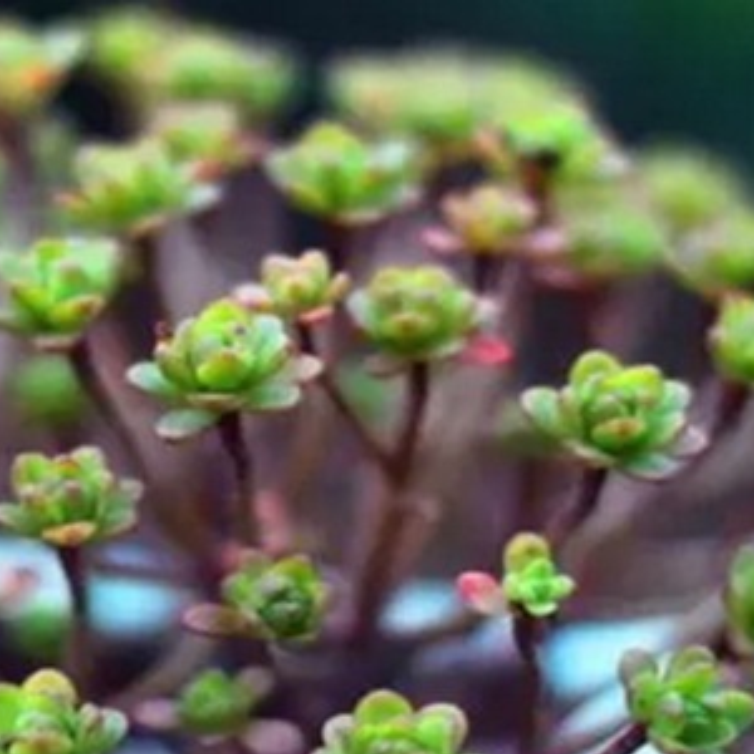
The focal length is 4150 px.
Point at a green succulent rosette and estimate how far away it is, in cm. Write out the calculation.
Position in the image: (222, 368)
Edge pixels: (139, 388), (317, 360)
Size in pixels = sqrt((317 - 139)^2 + (388 - 360)^2) = 180 px
Real size ≈ 2.0 cm
Depth = focal length * real size / size in pixels = 4150 * 2.0 / 180 = 46.1 cm
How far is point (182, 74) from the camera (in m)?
0.585
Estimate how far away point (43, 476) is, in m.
0.466
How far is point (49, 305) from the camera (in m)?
0.480
